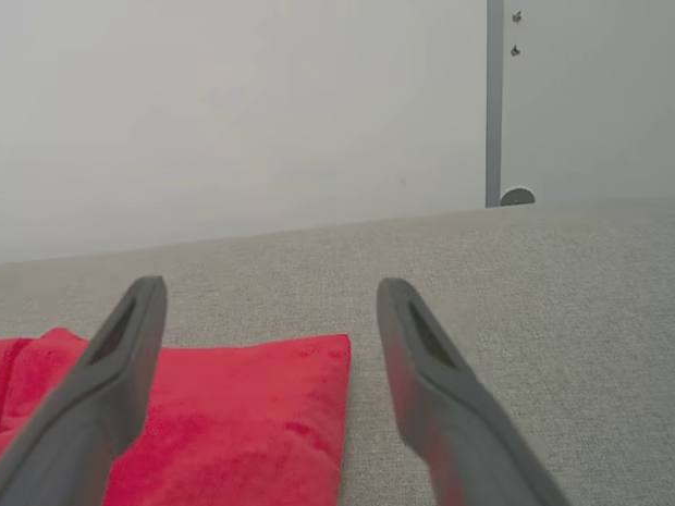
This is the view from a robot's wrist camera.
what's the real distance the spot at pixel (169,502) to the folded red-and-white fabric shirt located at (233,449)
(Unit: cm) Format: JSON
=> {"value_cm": 3.3}
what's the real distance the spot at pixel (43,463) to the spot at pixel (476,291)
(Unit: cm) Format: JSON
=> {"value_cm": 34.6}
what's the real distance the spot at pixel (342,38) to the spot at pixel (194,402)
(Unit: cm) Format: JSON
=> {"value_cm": 47.2}
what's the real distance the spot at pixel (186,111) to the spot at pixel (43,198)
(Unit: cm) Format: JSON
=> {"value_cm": 24.3}
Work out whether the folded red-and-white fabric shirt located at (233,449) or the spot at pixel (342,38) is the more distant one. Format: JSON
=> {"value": "spot at pixel (342,38)"}
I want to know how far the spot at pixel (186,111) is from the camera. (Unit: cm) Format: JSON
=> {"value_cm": 63.6}
